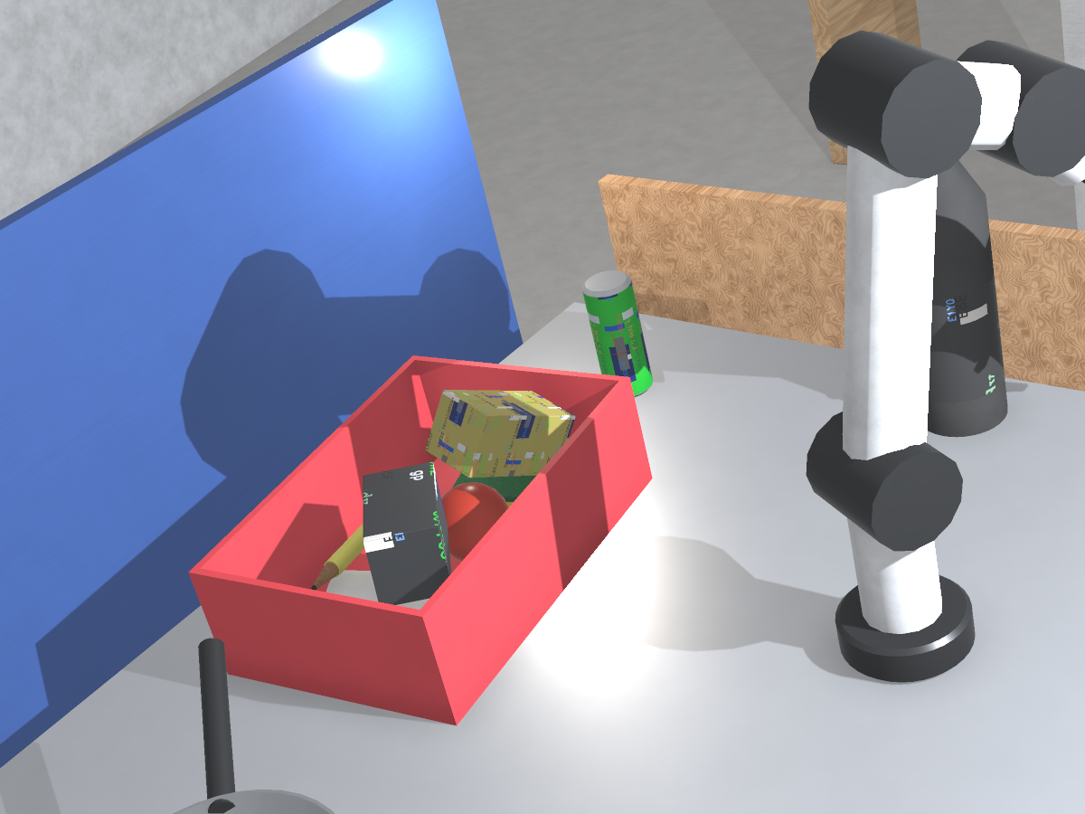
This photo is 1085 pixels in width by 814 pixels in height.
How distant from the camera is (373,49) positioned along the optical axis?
2047 millimetres

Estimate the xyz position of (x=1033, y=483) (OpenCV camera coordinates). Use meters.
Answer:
(0.455, 0.071, 1.709)

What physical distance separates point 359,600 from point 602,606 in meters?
0.243

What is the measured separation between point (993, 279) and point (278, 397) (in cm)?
77.7

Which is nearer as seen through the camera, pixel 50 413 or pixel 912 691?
pixel 912 691

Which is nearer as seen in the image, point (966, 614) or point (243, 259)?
point (966, 614)

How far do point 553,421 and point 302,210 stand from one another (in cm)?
41.2

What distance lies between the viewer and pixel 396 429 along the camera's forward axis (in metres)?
1.905

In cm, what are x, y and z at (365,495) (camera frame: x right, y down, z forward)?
(-16.1, 8.0, 168.1)

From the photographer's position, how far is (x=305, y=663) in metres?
1.654

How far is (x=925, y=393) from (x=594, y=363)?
2.297 feet

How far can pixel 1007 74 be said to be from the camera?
1388mm

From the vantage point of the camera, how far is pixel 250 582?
1.631 meters

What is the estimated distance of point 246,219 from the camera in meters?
1.946

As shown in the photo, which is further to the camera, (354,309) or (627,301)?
(354,309)

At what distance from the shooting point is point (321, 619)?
63.21 inches

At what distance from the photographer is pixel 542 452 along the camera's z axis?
1803 mm
